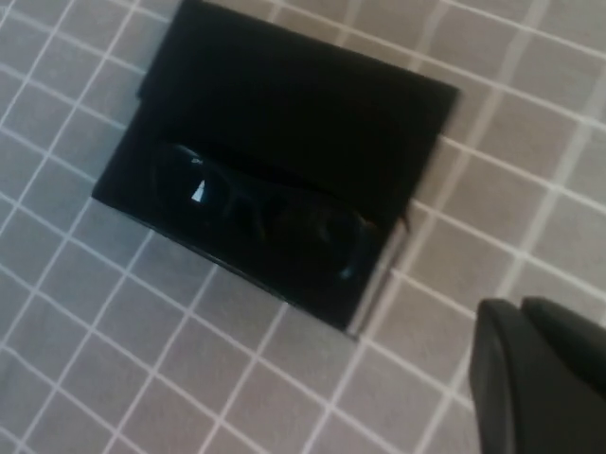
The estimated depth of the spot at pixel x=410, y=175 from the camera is 281 mm.
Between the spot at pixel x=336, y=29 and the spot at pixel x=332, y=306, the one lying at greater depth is the spot at pixel x=336, y=29.
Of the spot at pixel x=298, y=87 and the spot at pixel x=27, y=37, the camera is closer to the spot at pixel x=298, y=87.
